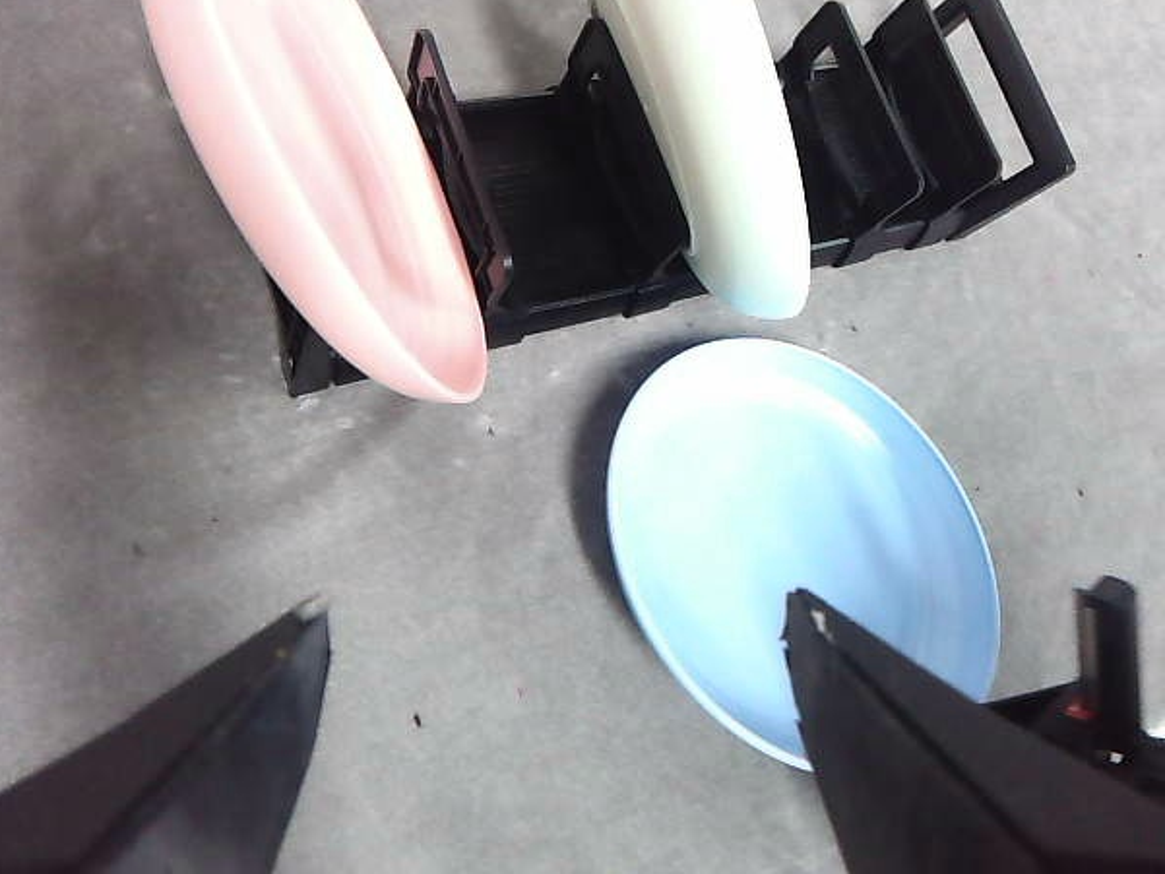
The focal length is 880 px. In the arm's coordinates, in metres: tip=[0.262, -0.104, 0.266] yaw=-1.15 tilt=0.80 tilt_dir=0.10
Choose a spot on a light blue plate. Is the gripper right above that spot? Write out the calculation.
Light blue plate: at (797, 506)
Spot straight below the gripper: (368, 719)
Gap right in the image: about 0.201 m
Gap up in the image: about 0.102 m
Image right, in the arm's axes = (cos(yaw), sin(yaw)) = (cos(-1.15), sin(-1.15)) = (0.408, -0.913)
Image up, in the arm's axes = (-sin(yaw), cos(yaw)) = (0.913, 0.408)
Move = gap right * image right + gap up * image up = 0.201 * (0.408, -0.913) + 0.102 * (0.913, 0.408) = (0.175, -0.142) m
Goal = tip + move = (0.262, -0.104) + (0.175, -0.142) = (0.437, -0.246) m
Distance to move = sqrt(0.175^2 + (-0.142)^2) = 0.225 m
Lined up (within 0.02 m)? 0.225 >= 0.02, so no
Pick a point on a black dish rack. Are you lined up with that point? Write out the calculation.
Black dish rack: at (565, 196)
Spot straight below the gripper: (368, 719)
Gap right in the image: about 0.072 m
Gap up in the image: about 0.239 m
Image right, in the arm's axes = (cos(yaw), sin(yaw)) = (cos(-1.15), sin(-1.15)) = (0.408, -0.913)
Image up, in the arm's axes = (-sin(yaw), cos(yaw)) = (0.913, 0.408)
Move = gap right * image right + gap up * image up = 0.072 * (0.408, -0.913) + 0.239 * (0.913, 0.408) = (0.248, 0.032) m
Goal = tip + move = (0.262, -0.104) + (0.248, 0.032) = (0.510, -0.072) m
Distance to move = sqrt(0.248^2 + 0.032^2) = 0.250 m
Lined up (within 0.02 m)? 0.250 >= 0.02, so no
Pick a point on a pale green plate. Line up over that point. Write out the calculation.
Pale green plate: at (700, 119)
Spot straight below the gripper: (368, 719)
Gap right in the image: about 0.071 m
Gap up in the image: about 0.172 m
Image right, in the arm's axes = (cos(yaw), sin(yaw)) = (cos(-1.15), sin(-1.15)) = (0.408, -0.913)
Image up, in the arm's axes = (-sin(yaw), cos(yaw)) = (0.913, 0.408)
Move = gap right * image right + gap up * image up = 0.071 * (0.408, -0.913) + 0.172 * (0.913, 0.408) = (0.186, 0.005) m
Goal = tip + move = (0.262, -0.104) + (0.186, 0.005) = (0.448, -0.099) m
Distance to move = sqrt(0.186^2 + 0.005^2) = 0.186 m
Already lined up (within 0.02 m)? 0.186 >= 0.02, so no
